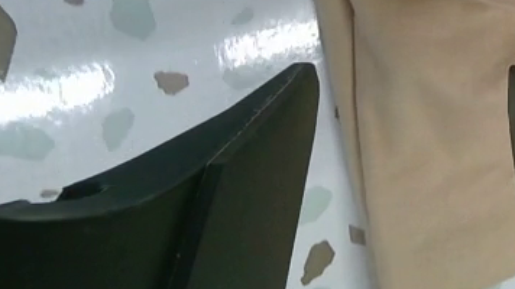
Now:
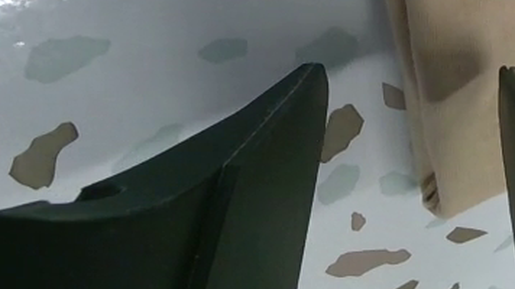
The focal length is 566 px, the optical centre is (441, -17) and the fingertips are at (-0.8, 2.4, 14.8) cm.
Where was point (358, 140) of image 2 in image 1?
[330, 268]
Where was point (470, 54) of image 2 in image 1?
[409, 206]
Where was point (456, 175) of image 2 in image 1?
out of view
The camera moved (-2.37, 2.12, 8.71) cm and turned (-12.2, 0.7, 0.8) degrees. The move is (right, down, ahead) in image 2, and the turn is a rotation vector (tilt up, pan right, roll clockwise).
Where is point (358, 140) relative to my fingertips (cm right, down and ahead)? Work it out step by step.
Same point in image 1: (330, 268)
Lens distortion: small
Corrected for the turn = (330, 268) rotated by (12.2, -0.7, -0.8) degrees = (335, 132)
Disparity in x = 335 - 358 = -23 px
Pixels from centre = 335 - 441 = -106 px
Depth = (focal length * move right - pixels from centre * move ahead) / disparity = (566 * (-2.37) - (-106) * 8.71) / (-23) = (-1341.42 - (-923.26)) / (-23) = -418.16 / (-23) = 18.2 cm
Right of the camera = (x - centre x) * depth / focal length = (358 - 441) * 18.2 / 566 = -2.7 cm
Down from the camera = (y - centre y) * depth / focal length = (140 - (-17)) * 18.2 / 566 = 5.0 cm
From the fingertips = (right, down, depth) - fingertips = (-2.7, 5.0, 18.2) - (-0.8, 2.4, 14.8) = (-1.9, 2.6, 3.4) cm
Is that point where the fingertips would close? no
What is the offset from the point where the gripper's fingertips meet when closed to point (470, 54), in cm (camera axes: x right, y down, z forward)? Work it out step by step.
Same point in image 1: (409, 206)
Lens distortion: small
Corrected for the turn = (409, 206) rotated by (12.2, -0.7, -0.8) degrees = (406, 76)
Disparity in x = 406 - 470 = -64 px
Pixels from centre = 406 - 441 = -35 px
Depth = (focal length * move right - pixels from centre * move ahead) / disparity = (566 * (-2.37) - (-35) * 8.71) / (-64) = (-1341.42 - (-304.85)) / (-64) = -1036.57 / (-64) = 16.2 cm
Right of the camera = (x - centre x) * depth / focal length = (470 - 441) * 16.2 / 566 = 0.8 cm
Down from the camera = (y - centre y) * depth / focal length = (54 - (-17)) * 16.2 / 566 = 2.0 cm
From the fingertips = (right, down, depth) - fingertips = (0.8, 2.0, 16.2) - (-0.8, 2.4, 14.8) = (1.6, -0.4, 1.4) cm
Is that point where the fingertips would close? maybe
